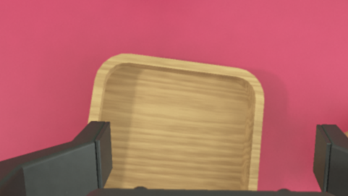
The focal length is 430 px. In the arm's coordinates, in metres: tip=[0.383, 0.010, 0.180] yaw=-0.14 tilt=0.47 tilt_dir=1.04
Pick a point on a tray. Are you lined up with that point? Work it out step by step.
Tray: at (179, 124)
Going straight down, the gripper lands at: (180, 138)
Offset right in the picture ≈ 0.000 m
Offset up in the picture ≈ 0.009 m
Picture right, in the arm's axes = (cos(yaw), sin(yaw)) = (cos(-0.14), sin(-0.14)) = (0.990, -0.140)
Picture up, in the arm's axes = (-sin(yaw), cos(yaw)) = (0.140, 0.990)
Move = offset right × picture right + offset up × picture up = 0.000 × (0.990, -0.140) + 0.009 × (0.140, 0.990) = (0.001, 0.009) m
New position = tip + move = (0.383, 0.010) + (0.001, 0.009) = (0.384, 0.019) m
Distance to move = √(0.001² + 0.009²) = 0.009 m
Lined up (within 0.02 m)? 0.009 < 0.02, so yes
